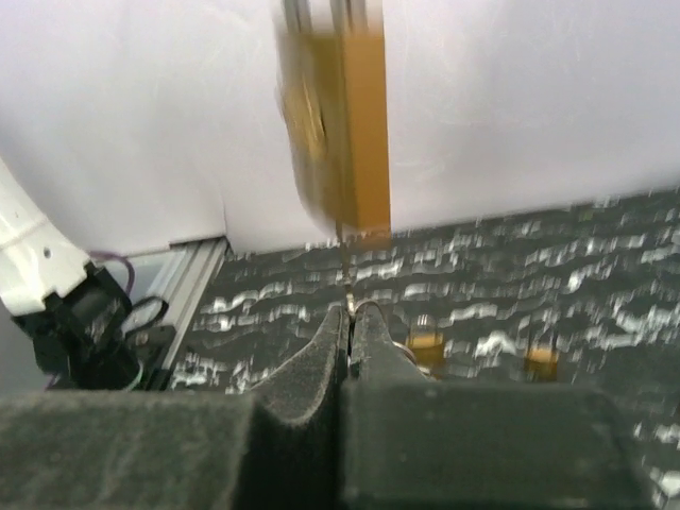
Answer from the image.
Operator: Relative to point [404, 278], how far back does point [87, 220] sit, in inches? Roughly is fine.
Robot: ~7 inches
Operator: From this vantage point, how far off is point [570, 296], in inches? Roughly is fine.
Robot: ~20 inches
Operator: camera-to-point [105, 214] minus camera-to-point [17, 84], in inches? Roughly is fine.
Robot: ~4 inches
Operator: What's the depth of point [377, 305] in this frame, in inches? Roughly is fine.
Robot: ~22 inches
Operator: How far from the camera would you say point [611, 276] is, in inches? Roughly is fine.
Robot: ~20 inches
